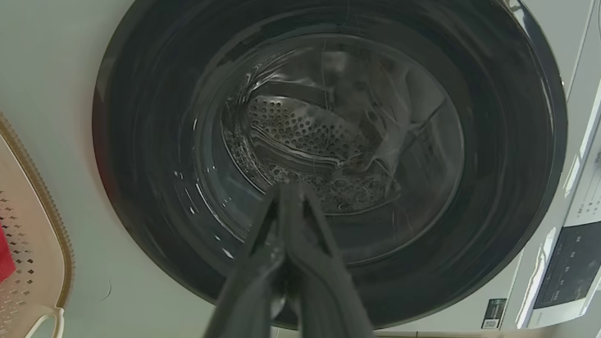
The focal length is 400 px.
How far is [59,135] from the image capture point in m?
0.450

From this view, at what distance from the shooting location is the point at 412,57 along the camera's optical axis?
1.279ft

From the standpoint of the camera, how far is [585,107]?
42.0 centimetres

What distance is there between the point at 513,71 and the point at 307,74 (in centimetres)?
19.7

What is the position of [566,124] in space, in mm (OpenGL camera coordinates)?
(251, 42, -383)

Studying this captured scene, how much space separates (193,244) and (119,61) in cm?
23.6

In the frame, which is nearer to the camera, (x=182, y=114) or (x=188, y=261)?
(x=182, y=114)

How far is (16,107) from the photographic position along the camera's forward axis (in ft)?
1.432

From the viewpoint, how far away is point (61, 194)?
0.493 meters

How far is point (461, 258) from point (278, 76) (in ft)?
0.970

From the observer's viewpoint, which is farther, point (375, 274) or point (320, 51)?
point (375, 274)

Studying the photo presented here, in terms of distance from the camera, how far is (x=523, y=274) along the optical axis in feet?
1.764

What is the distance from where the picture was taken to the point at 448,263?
0.479m

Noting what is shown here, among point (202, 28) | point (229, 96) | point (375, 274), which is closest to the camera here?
point (202, 28)

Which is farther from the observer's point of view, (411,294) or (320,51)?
(411,294)

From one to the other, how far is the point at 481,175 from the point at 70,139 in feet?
1.504

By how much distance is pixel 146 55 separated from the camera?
1.250 feet

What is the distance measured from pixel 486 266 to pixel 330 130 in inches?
9.36

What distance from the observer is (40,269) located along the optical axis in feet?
1.549

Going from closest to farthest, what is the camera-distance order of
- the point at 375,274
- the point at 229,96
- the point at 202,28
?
1. the point at 202,28
2. the point at 229,96
3. the point at 375,274

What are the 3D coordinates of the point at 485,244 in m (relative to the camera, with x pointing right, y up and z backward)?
(0.209, -0.086, -0.454)

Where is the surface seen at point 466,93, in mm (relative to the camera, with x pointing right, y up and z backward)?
(158, 71, -391)

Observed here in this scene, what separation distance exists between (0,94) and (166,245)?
253 mm
